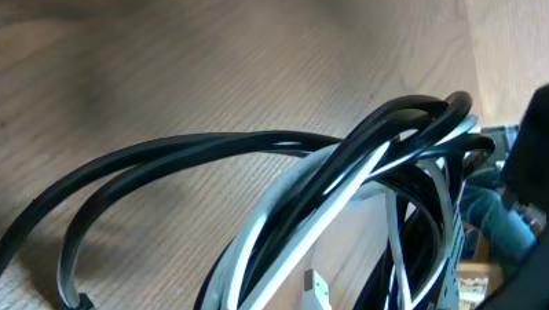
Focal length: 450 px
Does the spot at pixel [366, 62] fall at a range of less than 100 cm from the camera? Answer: Yes
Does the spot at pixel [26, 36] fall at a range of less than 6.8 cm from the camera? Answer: No
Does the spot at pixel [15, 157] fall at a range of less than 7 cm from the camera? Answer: No
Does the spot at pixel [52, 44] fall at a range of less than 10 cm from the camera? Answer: No
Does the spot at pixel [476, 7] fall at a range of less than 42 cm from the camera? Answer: No
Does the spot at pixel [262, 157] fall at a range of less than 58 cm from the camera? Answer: Yes
